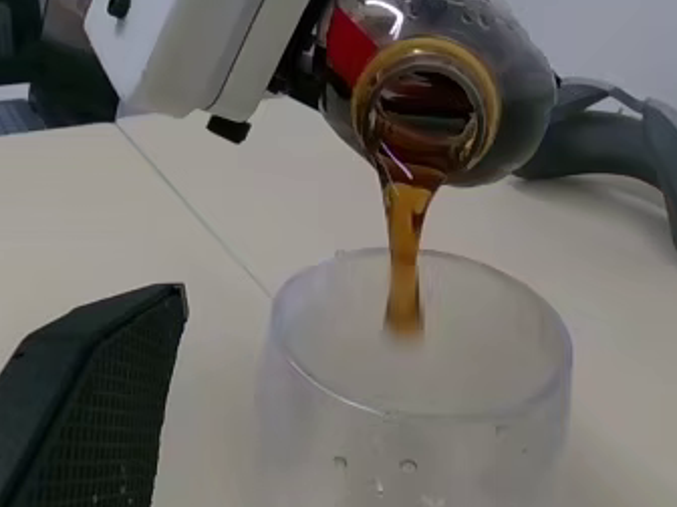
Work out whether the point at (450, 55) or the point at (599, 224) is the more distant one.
The point at (599, 224).
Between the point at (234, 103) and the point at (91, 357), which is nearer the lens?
The point at (91, 357).
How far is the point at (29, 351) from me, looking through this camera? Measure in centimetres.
8 centimeters.
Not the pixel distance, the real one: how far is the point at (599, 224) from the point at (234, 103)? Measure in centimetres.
45 centimeters.
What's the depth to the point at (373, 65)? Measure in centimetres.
16 centimeters.
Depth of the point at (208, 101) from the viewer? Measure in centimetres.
17 centimeters.
